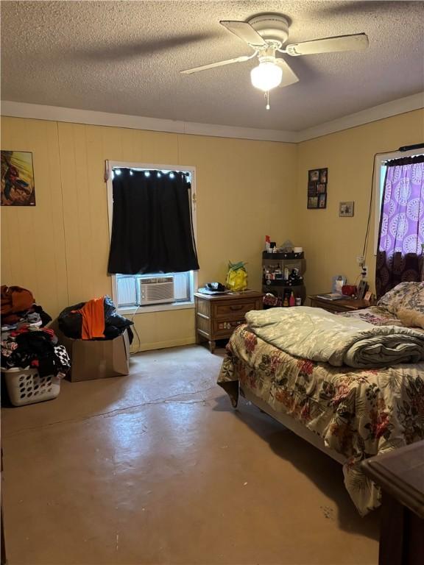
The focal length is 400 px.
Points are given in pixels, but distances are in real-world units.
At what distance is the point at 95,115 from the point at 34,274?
1.70 metres

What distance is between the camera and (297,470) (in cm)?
239

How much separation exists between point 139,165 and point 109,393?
7.80ft

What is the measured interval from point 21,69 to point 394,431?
3318 millimetres

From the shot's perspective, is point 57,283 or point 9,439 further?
point 57,283

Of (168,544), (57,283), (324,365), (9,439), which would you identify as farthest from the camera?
(57,283)

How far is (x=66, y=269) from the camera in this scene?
4129mm

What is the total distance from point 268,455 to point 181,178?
10.3ft

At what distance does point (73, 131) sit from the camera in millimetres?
3994

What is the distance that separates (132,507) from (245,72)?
298cm

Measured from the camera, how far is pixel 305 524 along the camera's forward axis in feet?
6.46

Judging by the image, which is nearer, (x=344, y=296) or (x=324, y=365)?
(x=324, y=365)

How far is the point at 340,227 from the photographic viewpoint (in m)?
4.61

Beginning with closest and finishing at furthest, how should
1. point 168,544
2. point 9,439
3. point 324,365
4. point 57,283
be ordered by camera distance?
1. point 168,544
2. point 324,365
3. point 9,439
4. point 57,283

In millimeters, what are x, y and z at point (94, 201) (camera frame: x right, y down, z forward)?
(-1226, -850, 4184)

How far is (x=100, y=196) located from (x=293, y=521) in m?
3.43

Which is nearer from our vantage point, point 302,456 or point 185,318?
point 302,456

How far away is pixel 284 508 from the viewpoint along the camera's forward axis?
2078 mm

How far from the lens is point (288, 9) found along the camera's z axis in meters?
2.19

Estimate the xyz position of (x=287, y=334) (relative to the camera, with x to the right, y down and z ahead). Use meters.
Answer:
(0.48, 0.33, 2.56)

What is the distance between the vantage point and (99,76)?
10.0 feet

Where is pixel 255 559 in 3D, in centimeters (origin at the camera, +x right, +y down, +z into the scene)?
(19, 123, 177)

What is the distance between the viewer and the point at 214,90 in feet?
11.3
